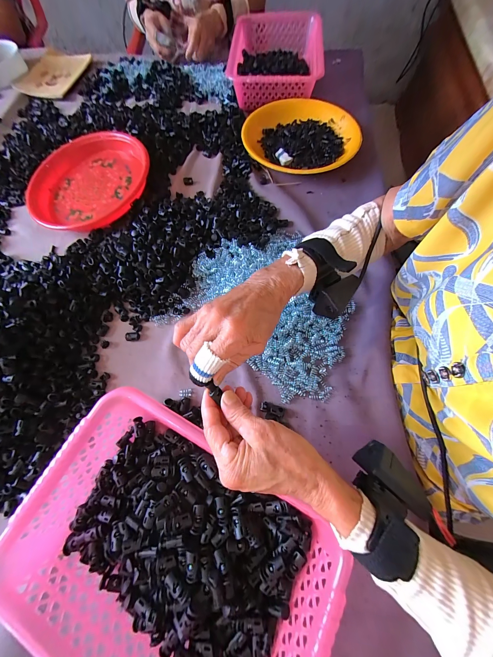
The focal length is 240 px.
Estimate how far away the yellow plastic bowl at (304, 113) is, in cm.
51.3
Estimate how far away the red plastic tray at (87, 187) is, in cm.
48.5
